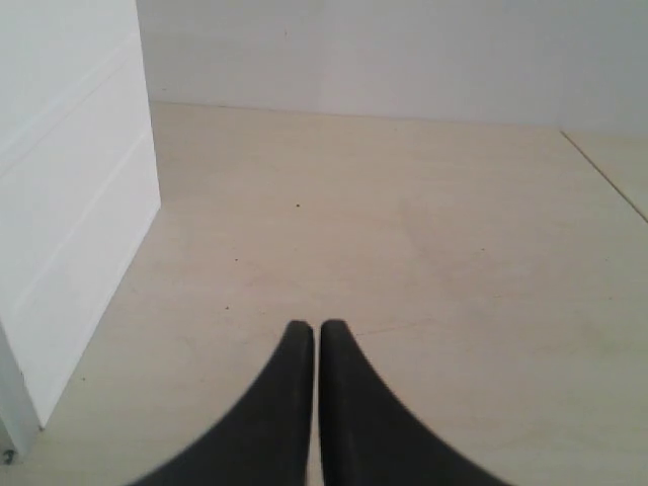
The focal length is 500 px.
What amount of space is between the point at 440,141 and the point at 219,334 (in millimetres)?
384

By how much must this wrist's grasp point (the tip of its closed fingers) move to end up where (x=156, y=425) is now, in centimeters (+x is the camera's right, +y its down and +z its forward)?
(-8.2, 6.9, 12.9)

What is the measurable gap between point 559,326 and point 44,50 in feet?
1.114

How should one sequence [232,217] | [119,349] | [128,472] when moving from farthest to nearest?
[232,217] → [119,349] → [128,472]

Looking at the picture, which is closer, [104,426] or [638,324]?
[104,426]

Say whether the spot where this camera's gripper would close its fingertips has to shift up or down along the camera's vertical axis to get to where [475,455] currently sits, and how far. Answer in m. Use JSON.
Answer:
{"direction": "down", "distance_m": 0.084}

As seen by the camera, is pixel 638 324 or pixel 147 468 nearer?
pixel 147 468

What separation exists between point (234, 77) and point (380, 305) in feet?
1.235

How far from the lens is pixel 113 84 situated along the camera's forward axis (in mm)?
319

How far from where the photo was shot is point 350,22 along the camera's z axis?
56.5cm

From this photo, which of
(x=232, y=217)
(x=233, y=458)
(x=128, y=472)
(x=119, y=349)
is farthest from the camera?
(x=232, y=217)

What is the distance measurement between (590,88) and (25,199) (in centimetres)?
62.4

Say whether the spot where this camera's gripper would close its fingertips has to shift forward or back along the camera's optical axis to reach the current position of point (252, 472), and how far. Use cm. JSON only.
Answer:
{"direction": "back", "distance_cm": 6.0}

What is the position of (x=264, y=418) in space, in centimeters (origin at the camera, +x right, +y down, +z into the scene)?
(-0.9, 2.9, 7.5)

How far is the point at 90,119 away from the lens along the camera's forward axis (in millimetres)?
287

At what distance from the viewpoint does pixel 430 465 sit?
0.063 metres

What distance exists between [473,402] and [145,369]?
18.2 cm

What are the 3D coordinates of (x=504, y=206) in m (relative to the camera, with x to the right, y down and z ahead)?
(0.170, -0.015, 0.468)

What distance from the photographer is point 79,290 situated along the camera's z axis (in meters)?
0.278

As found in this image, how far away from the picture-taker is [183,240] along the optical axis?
380mm

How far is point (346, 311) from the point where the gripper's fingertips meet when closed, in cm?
21.1

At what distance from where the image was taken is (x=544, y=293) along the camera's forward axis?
1.195ft

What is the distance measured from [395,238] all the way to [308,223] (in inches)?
2.87

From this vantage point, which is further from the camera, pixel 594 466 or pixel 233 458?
pixel 594 466

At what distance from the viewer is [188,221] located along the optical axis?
402 millimetres

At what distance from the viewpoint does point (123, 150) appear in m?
0.341

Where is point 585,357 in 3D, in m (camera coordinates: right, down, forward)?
(0.163, 0.085, 0.313)
